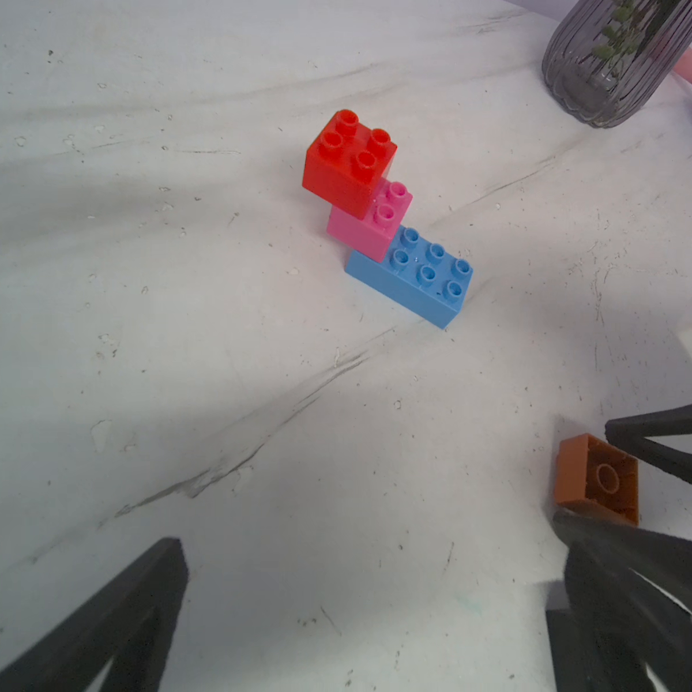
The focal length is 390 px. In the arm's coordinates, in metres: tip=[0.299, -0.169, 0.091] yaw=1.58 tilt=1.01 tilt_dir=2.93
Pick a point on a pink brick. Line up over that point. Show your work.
Pink brick: at (368, 234)
Going straight down, the gripper lands at: (323, 564)
Gap right in the picture ≈ 0.005 m
Gap up in the picture ≈ 0.128 m
Picture right, in the arm's axes = (cos(yaw), sin(yaw)) = (cos(1.58), sin(1.58)) = (-0.009, 1.000)
Picture up, in the arm's axes = (-sin(yaw), cos(yaw)) = (-1.000, -0.009)
Move = gap right × picture right + gap up × picture up = 0.005 × (-0.009, 1.000) + 0.128 × (-1.000, -0.009) = (-0.128, 0.004) m
New position = tip + move = (0.299, -0.169) + (-0.128, 0.004) = (0.171, -0.165) m
Length of the move = √((-0.128)² + 0.004²) = 0.128 m
Lined up to begin with (within 0.02 m)? 0.128 ≥ 0.02, so no
